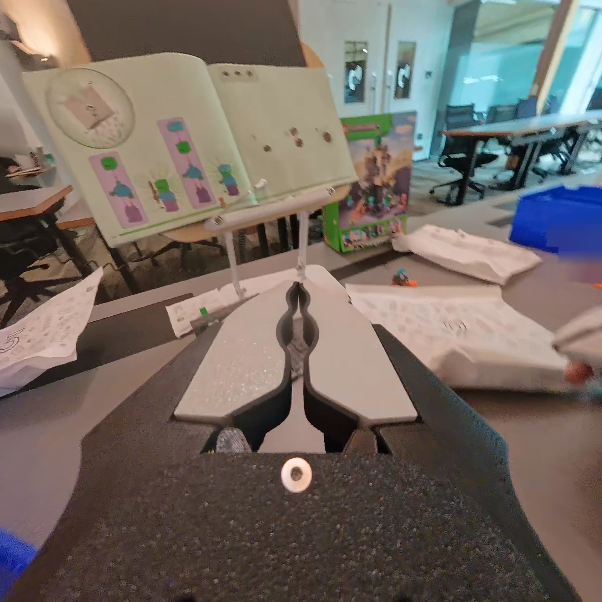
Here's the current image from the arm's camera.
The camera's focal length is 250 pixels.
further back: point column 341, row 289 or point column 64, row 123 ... point column 341, row 289
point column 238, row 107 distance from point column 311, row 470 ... 41.7 cm
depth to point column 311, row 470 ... 5.0 cm
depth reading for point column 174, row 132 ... 29.4 cm
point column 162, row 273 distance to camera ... 218.1 cm
